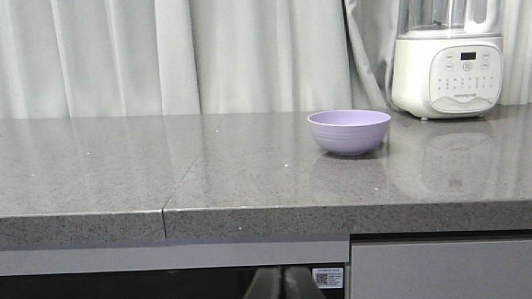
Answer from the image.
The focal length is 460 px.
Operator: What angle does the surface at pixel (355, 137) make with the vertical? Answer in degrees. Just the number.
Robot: 24
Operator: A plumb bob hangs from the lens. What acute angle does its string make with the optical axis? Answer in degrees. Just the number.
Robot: 75
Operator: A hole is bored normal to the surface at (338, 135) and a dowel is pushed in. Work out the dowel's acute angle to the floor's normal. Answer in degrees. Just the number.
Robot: 67
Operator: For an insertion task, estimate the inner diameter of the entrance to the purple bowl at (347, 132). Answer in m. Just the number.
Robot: 0.125
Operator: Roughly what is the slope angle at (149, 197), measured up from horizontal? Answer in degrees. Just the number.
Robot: 0
